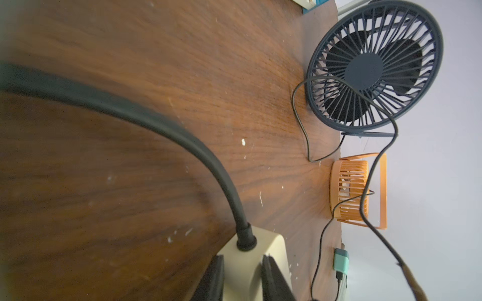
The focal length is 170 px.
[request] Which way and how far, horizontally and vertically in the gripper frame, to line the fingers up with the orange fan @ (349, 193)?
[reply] Right by 22.4 cm, down by 12.3 cm
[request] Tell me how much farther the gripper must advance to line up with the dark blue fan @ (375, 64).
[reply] 16.6 cm
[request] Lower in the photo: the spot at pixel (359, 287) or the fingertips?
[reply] The spot at pixel (359, 287)
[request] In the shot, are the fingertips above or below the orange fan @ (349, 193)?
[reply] Below
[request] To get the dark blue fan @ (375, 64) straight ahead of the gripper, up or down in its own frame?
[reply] Up
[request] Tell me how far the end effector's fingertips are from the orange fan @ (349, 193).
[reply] 33.9 cm
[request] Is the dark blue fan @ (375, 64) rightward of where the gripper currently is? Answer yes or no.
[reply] Yes
